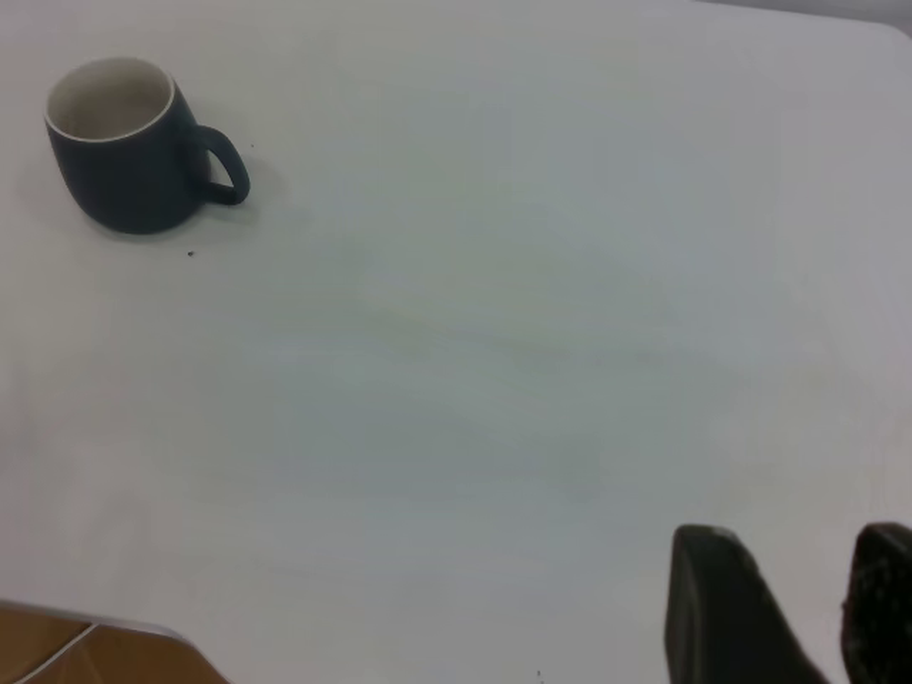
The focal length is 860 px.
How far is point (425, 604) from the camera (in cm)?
45.6
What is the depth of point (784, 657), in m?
0.09
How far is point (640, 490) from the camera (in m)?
0.49
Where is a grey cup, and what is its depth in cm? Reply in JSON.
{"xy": [127, 157], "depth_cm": 51.2}
